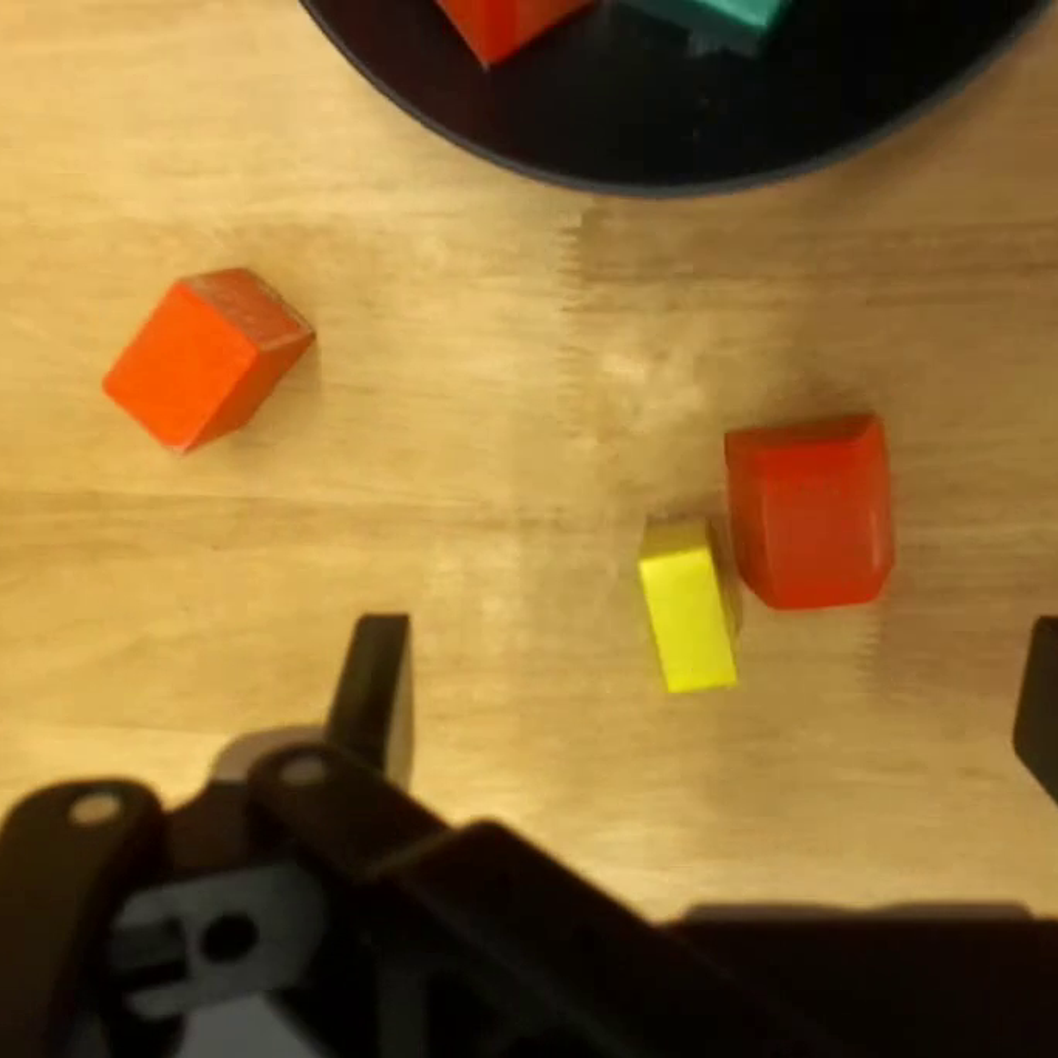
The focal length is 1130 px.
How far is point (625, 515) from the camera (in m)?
0.31
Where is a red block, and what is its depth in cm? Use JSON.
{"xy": [805, 469], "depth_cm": 26.3}
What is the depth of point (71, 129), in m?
0.30
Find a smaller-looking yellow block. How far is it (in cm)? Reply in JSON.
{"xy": [675, 566], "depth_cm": 26.7}
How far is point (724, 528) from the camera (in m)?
0.30
